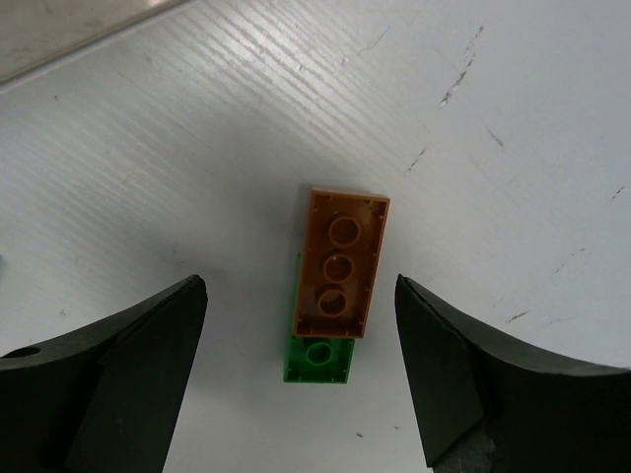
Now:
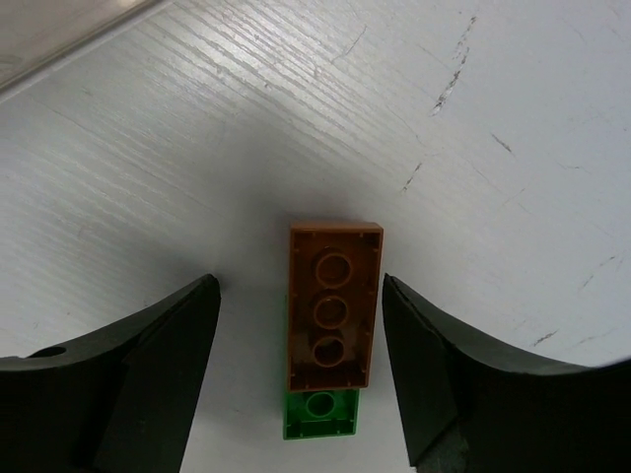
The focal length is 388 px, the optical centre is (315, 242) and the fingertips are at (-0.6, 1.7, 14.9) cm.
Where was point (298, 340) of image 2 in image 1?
[307, 291]
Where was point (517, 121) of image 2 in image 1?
[510, 120]
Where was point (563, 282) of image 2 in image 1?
[538, 267]
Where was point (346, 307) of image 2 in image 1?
[351, 266]
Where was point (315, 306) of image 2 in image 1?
[324, 262]
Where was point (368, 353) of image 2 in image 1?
[366, 307]
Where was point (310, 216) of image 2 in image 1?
[325, 184]
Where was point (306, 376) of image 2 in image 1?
[310, 324]
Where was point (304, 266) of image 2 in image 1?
[319, 226]
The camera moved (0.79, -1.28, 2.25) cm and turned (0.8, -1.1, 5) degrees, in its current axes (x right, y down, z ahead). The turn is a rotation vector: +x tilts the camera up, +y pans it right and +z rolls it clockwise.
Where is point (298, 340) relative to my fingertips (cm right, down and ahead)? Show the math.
Match in image 1: (307, 291)
Lens distortion: small
Corrected for the turn = (307, 291) rotated by (-0.8, 1.1, -5) degrees = (319, 297)
Shift in y = 297 − 340 = -43 px
Pixels from centre = 297 − 242 = 55 px
Depth = (focal length × move down − pixels from centre × move ahead) / shift = (388 × (-1.28) − 55 × 2.25) / (-43) = (-496.64 − 123.75) / (-43) = -620.39 / (-43) = 14.4 cm
Right of the camera = (x − centre x) × depth / focal length = (298 − 315) × 14.4 / 388 = -0.6 cm
Down from the camera = (y − centre y) × depth / focal length = (340 − 242) × 14.4 / 388 = 3.6 cm
From the fingertips = (right, down, depth) − fingertips = (-0.6, 3.6, 14.4) − (-0.6, 1.7, 14.9) = (0.0, 1.9, -0.5) cm
Between the fingers? yes
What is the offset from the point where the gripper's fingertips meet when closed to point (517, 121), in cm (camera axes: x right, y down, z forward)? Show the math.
Match in image 1: (510, 120)
Lens distortion: small
Corrected for the turn = (510, 120) rotated by (-0.8, 1.1, -5) degrees = (507, 108)
Shift in y = 108 − 121 = -13 px
Pixels from centre = 108 − 242 = -134 px
Depth = (focal length × move down − pixels from centre × move ahead) / shift = (388 × (-1.28) − (-134) × 2.25) / (-13) = (-496.64 − (-301.5)) / (-13) = -195.14 / (-13) = 15.0 cm
Right of the camera = (x − centre x) × depth / focal length = (517 − 315) × 15.0 / 388 = 7.8 cm
Down from the camera = (y − centre y) × depth / focal length = (121 − 242) × 15.0 / 388 = -4.7 cm
From the fingertips = (right, down, depth) − fingertips = (7.8, -4.7, 15.0) − (-0.6, 1.7, 14.9) = (8.4, -6.4, 0.1) cm
Between the fingers? no
